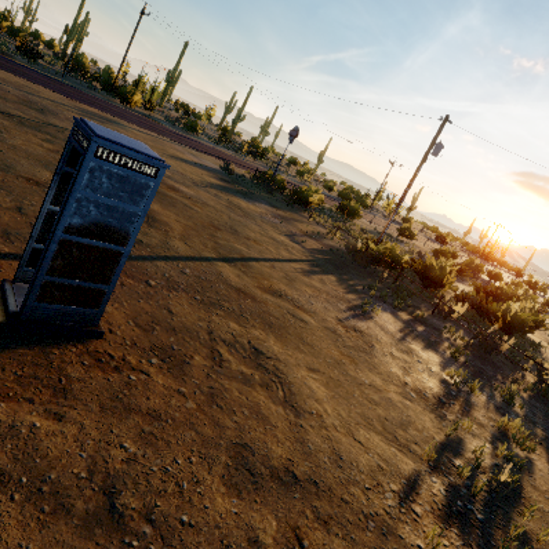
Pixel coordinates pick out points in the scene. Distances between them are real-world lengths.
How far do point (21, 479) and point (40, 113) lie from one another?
61.4 feet

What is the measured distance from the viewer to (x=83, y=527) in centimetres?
400

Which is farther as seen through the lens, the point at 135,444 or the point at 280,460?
the point at 280,460

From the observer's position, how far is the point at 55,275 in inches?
229

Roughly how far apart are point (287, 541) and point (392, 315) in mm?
11555

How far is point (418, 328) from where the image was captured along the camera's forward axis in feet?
50.8

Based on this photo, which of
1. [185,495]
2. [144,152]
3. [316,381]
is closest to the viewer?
[185,495]

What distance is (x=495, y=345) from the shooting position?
16130 mm

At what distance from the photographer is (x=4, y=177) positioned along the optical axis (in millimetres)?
10610

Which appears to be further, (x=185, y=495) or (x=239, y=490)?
(x=239, y=490)

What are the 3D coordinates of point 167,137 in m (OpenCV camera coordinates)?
(-7.36, -9.63, 30.52)

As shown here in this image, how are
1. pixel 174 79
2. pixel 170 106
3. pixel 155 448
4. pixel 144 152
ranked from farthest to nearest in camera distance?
pixel 170 106 → pixel 174 79 → pixel 144 152 → pixel 155 448

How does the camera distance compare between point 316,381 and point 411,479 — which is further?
point 316,381

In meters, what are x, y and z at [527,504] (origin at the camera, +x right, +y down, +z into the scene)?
(4.50, 4.04, 7.88)

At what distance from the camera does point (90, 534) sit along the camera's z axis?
3981 mm

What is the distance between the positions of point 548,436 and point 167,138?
1058 inches

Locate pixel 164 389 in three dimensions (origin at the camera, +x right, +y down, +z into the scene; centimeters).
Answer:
(-146, 153, 616)

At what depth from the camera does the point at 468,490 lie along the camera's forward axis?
738 cm

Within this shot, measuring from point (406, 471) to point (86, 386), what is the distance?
194 inches

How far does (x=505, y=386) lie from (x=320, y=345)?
7.57 m

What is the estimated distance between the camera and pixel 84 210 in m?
5.59

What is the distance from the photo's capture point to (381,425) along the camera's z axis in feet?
26.4

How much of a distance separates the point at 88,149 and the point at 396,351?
9.68 metres
